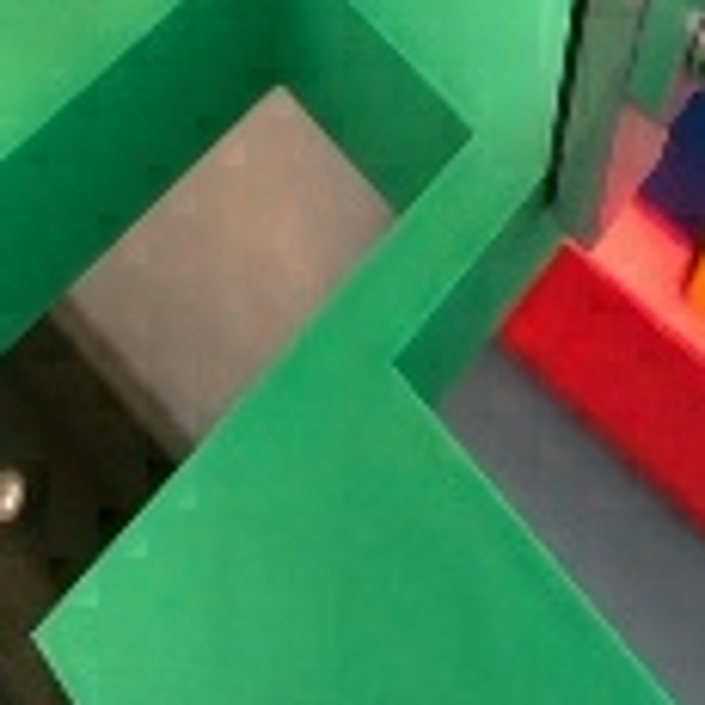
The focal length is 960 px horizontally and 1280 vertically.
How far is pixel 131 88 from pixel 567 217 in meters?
0.07

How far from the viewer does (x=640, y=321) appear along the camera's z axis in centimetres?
30.2

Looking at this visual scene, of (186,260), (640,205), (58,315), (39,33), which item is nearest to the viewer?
(39,33)

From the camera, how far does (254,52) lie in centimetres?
16.5

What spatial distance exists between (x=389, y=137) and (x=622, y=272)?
16.7 centimetres

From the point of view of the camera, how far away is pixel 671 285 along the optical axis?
304 mm

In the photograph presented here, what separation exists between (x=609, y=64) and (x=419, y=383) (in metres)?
0.04

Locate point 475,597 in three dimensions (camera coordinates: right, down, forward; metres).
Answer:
(0.015, 0.021, 0.115)

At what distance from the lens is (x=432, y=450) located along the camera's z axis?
122mm

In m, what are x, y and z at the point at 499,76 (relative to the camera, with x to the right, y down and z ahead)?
(0.022, -0.031, 0.142)

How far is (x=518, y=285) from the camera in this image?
150mm

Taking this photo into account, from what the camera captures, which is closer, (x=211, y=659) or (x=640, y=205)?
(x=211, y=659)

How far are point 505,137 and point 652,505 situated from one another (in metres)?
0.22

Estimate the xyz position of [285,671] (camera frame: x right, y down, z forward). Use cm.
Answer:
(-0.8, 2.7, 11.2)

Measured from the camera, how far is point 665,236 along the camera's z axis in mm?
314

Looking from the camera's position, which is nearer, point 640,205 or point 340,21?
point 340,21

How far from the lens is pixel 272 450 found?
121 millimetres

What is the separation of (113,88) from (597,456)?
234mm

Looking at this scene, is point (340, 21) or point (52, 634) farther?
point (340, 21)

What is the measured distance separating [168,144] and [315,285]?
0.19 meters

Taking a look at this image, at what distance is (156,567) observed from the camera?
11.5 centimetres

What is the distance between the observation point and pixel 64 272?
16.0 centimetres

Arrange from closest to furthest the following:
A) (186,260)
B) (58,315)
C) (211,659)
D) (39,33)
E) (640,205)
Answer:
(211,659) < (39,33) < (58,315) < (640,205) < (186,260)
